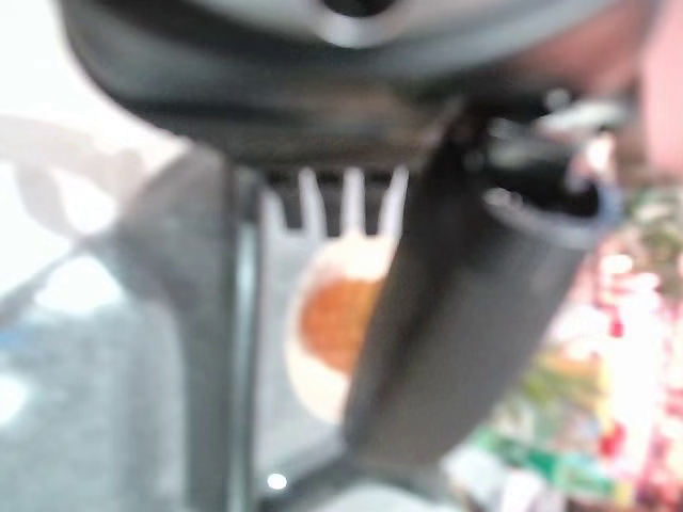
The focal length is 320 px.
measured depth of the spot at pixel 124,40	3.6 centimeters.
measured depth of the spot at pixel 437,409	7.7 centimeters.
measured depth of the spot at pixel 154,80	4.1 centimeters.
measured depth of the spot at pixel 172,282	21.6 centimeters.
